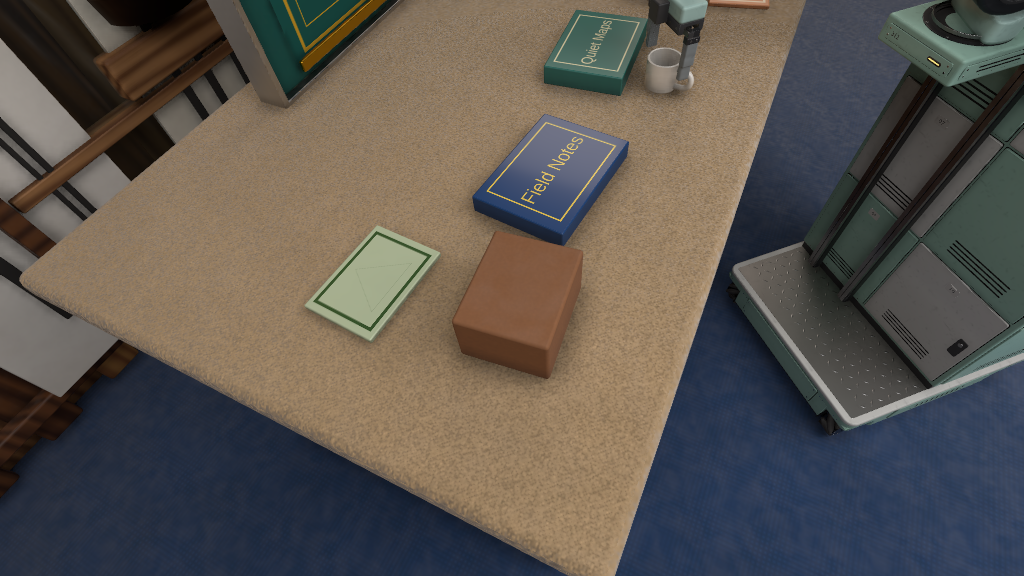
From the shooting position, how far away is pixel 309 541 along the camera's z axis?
146.9 centimetres

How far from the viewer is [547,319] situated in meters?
0.651

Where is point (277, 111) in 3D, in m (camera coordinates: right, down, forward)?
(-0.483, -0.364, 1.080)

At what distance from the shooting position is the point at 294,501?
5.031 feet

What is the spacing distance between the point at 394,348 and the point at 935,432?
163.0 cm

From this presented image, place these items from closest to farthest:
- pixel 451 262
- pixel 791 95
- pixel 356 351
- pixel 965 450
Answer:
pixel 356 351
pixel 451 262
pixel 965 450
pixel 791 95

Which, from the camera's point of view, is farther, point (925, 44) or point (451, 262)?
point (925, 44)

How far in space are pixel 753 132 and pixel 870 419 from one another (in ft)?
3.061

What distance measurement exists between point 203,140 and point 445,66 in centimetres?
51.3

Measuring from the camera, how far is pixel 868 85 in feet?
7.903

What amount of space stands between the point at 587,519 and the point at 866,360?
128.0 centimetres

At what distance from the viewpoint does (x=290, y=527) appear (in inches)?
58.80

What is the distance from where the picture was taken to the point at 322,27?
1105mm

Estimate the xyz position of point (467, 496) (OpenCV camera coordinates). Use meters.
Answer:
(-0.053, 0.249, 0.625)

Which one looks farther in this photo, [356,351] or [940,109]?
[940,109]

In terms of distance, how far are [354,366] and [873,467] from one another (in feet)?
4.919

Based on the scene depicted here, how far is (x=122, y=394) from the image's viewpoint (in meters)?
1.771

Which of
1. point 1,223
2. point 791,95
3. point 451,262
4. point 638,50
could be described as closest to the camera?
point 451,262

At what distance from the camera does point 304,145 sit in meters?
1.013

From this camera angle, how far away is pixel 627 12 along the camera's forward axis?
120.1cm

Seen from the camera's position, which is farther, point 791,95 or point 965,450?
point 791,95

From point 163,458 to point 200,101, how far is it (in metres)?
1.124

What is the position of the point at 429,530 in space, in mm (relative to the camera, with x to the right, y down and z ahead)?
(-231, 678, 1464)
